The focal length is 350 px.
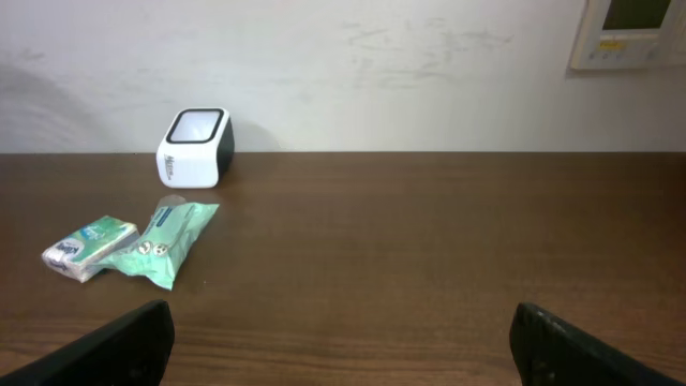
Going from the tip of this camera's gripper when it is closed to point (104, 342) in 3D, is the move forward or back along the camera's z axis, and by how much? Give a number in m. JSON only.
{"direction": "back", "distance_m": 0.026}

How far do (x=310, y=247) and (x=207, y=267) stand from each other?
0.112m

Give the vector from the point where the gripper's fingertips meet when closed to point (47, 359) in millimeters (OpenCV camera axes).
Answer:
(-52, -5, -33)

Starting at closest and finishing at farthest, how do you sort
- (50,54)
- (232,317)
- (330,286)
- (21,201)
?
(232,317), (330,286), (21,201), (50,54)

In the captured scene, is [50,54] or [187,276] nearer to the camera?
[187,276]

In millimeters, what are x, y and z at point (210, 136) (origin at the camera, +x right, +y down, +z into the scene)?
(-195, -83, 523)

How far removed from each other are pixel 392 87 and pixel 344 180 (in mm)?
185

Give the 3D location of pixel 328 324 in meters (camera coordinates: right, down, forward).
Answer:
(-0.010, 0.116, 0.302)

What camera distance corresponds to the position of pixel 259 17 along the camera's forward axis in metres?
0.540

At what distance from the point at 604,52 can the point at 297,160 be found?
525mm

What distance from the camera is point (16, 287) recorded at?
13.65 inches

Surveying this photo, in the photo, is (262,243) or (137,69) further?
(137,69)

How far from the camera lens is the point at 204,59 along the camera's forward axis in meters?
0.573

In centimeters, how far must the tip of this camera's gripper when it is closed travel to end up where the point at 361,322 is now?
22.4

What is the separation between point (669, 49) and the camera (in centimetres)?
54.4

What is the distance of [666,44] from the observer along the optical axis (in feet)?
1.770

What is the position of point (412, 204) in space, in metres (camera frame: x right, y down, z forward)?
(0.098, 0.017, 0.475)

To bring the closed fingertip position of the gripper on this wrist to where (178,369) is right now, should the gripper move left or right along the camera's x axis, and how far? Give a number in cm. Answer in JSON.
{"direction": "left", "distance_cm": 12.4}

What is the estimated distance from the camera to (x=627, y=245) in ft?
1.287

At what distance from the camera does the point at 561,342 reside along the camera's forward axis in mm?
74

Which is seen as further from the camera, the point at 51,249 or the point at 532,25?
the point at 532,25

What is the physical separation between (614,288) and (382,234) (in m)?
0.235

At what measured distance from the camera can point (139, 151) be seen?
0.657 m

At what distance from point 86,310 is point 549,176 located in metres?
0.624

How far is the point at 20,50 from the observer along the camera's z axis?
57.8 centimetres

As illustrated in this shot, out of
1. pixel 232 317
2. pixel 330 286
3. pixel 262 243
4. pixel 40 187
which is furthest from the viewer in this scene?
pixel 40 187

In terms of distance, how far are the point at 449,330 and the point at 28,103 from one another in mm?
781
